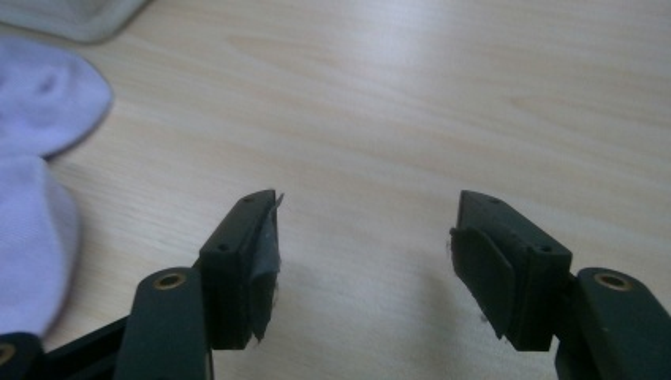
### distance from camera to the spot at (45, 41) in centimeters?
18.1

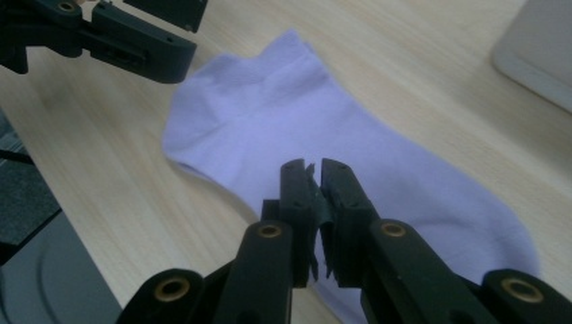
### distance from camera to the spot at (306, 16) in centimeters?
18.9

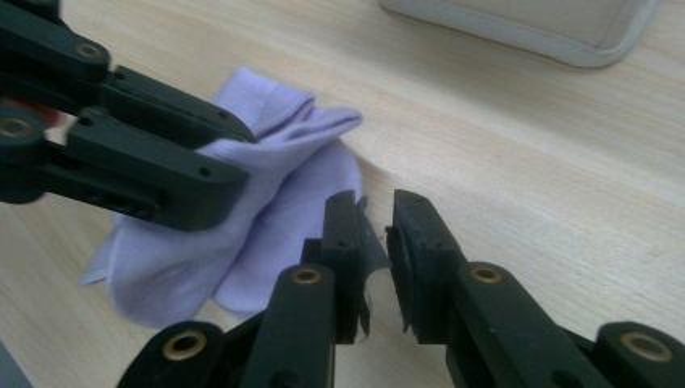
### distance from camera to the spot at (417, 214) in centimeters?
8.1

